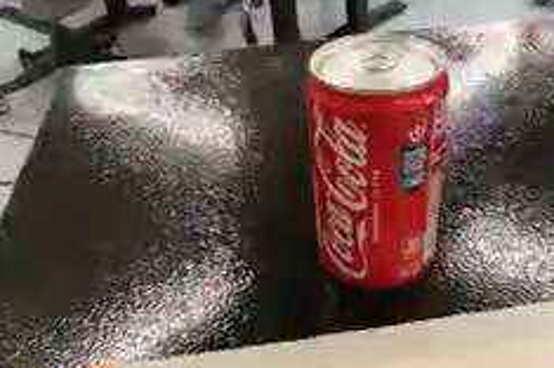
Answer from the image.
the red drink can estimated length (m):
0.11
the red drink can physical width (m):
0.06
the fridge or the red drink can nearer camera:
red drink can
